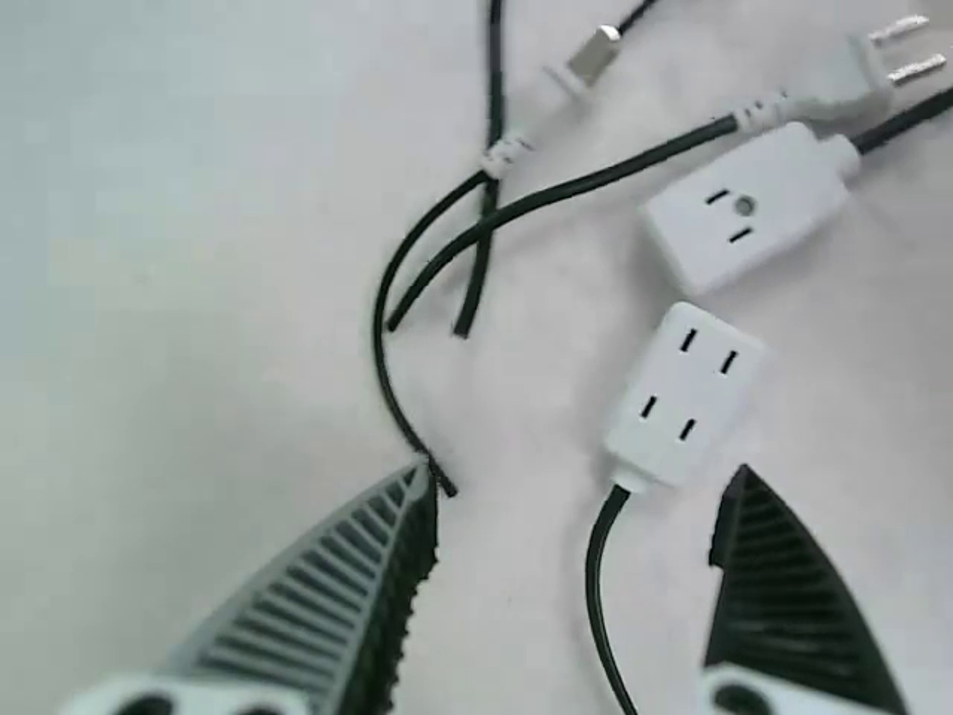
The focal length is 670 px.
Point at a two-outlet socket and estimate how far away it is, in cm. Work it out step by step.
Location: (685, 393)
Edge pixels: (643, 473), (723, 322)
Size in pixels = sqrt((723 - 643)^2 + (473 - 322)^2) = 171 px
Physical size ≈ 4.9 cm
Depth = focal length * physical size / size in pixels = 670 * 4.9 / 171 = 19.2 cm
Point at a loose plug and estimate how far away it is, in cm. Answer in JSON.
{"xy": [879, 67], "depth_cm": 17.8}
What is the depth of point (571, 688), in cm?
21.4
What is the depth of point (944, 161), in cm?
18.5
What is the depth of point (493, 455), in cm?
21.9
